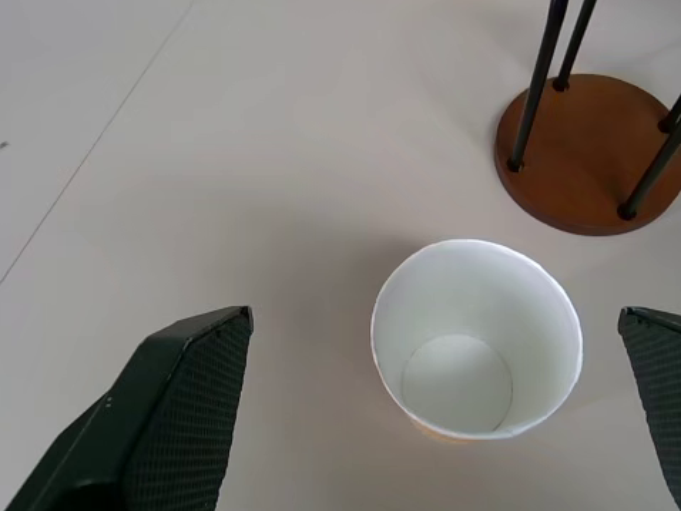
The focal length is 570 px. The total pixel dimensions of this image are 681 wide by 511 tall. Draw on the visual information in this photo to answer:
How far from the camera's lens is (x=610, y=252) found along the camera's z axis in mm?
290

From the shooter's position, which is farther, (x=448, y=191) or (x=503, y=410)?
(x=448, y=191)

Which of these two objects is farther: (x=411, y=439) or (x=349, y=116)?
(x=349, y=116)

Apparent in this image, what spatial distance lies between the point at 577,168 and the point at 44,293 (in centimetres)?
29.7

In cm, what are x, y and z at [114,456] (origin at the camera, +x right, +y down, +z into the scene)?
(-2.4, 2.2, 6.1)

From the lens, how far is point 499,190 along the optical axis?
314 mm

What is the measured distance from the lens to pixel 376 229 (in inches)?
12.15

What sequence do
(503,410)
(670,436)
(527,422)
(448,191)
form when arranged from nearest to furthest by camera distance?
(670,436) < (527,422) < (503,410) < (448,191)

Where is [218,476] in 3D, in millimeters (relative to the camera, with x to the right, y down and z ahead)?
(-19, 35, 87)

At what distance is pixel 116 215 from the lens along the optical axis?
0.327 metres

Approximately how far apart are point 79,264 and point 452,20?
27.4cm

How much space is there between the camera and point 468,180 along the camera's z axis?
1.045 ft

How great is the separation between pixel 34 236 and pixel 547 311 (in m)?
0.277

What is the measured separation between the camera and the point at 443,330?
267 mm

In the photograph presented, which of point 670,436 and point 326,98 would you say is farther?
point 326,98

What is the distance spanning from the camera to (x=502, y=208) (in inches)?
12.15

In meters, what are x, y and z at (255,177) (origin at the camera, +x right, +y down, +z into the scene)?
(-0.048, -0.045, 0.330)

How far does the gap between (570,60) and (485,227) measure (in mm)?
110

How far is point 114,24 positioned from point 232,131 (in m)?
0.131

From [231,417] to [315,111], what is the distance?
0.278 m

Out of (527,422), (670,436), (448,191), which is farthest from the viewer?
(448,191)

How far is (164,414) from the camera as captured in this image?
68 millimetres

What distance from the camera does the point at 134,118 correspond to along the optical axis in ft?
1.174
